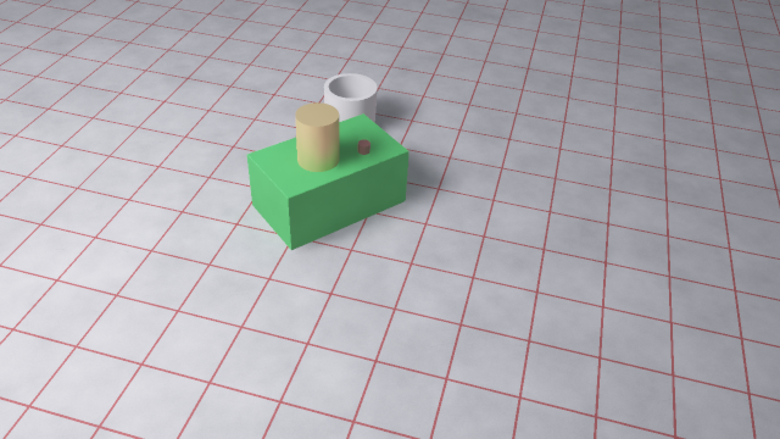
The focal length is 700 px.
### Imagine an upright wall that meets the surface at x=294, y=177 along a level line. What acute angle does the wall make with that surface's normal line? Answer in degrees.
Approximately 0°

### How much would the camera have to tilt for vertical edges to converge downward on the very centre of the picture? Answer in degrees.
Approximately 49°

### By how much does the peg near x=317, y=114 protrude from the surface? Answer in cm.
Approximately 4 cm

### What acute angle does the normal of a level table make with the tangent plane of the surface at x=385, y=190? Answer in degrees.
Approximately 0°

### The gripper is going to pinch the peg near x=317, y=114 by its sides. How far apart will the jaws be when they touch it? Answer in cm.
Approximately 3 cm

